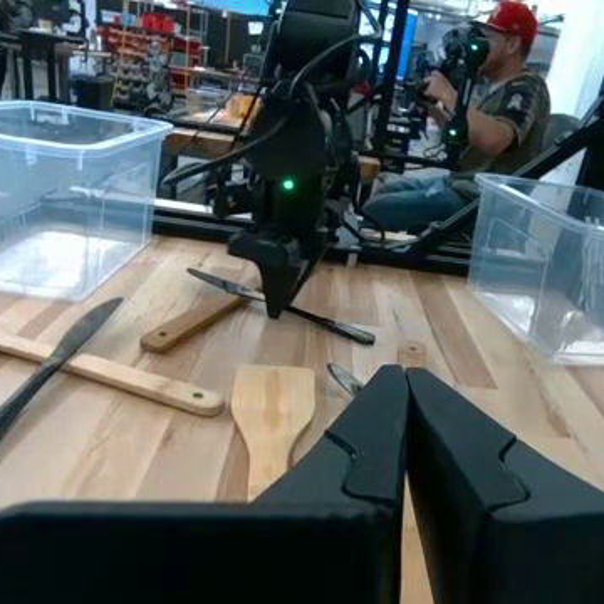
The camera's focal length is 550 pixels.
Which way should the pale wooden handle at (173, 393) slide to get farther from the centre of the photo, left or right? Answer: Left.
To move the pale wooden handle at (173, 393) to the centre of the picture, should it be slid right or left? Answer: Right.
